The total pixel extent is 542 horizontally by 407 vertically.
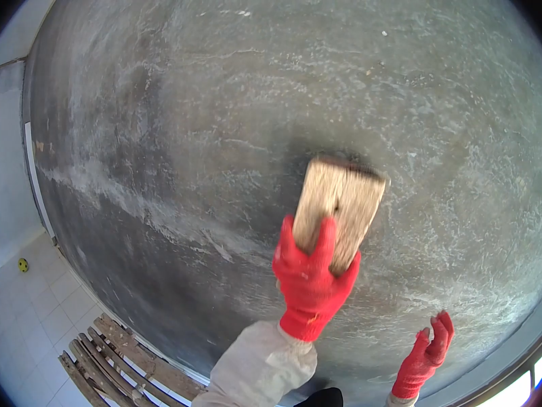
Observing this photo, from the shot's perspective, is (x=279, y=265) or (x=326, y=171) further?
(x=279, y=265)

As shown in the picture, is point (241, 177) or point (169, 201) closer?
point (241, 177)

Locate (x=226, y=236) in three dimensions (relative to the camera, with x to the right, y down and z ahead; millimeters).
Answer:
(-81, 59, 372)

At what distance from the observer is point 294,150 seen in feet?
0.884

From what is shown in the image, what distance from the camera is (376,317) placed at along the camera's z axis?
1.120ft

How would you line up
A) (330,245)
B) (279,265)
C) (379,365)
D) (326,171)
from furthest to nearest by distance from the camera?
1. (379,365)
2. (279,265)
3. (330,245)
4. (326,171)

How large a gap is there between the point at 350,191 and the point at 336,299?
0.145 m

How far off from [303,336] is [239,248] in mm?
195

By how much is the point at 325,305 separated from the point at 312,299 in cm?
2.0

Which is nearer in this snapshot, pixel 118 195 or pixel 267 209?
pixel 267 209

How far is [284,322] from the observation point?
0.886ft

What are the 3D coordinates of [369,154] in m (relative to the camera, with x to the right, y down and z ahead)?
(0.125, -0.063, 0.238)

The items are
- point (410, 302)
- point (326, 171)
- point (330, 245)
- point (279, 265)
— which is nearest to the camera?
point (326, 171)

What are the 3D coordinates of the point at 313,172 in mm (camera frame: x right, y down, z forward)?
(47, -34, 227)

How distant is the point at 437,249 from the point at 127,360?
37.50 inches

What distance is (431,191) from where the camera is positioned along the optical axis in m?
0.223

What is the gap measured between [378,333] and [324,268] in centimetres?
29.9

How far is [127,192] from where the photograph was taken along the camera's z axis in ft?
1.405

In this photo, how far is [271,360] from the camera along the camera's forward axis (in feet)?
0.737

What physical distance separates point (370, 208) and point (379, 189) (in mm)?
26

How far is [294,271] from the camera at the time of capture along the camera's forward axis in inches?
10.21

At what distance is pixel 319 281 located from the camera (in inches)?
9.77

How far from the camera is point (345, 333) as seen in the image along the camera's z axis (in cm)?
38.6
